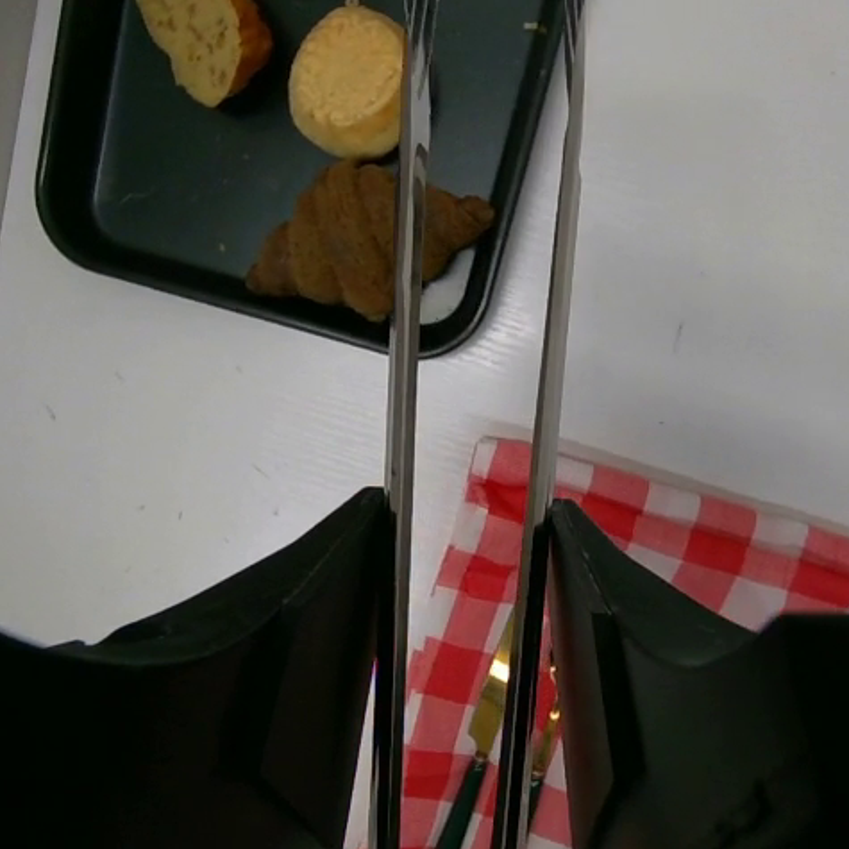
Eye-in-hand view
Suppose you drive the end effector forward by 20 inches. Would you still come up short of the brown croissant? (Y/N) N
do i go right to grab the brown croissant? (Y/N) N
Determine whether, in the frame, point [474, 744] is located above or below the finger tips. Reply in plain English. Point [474, 744] appears below the finger tips in the frame.
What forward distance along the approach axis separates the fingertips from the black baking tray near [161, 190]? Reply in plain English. Approximately 9.7 inches.
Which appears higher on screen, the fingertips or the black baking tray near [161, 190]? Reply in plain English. The black baking tray near [161, 190] is higher in the picture.
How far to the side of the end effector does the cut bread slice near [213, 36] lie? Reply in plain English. Estimate: 4.9 inches to the left.
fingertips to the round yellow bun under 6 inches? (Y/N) N
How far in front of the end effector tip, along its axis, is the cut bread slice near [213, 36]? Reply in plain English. Roughly 10.2 inches ahead of the tips.
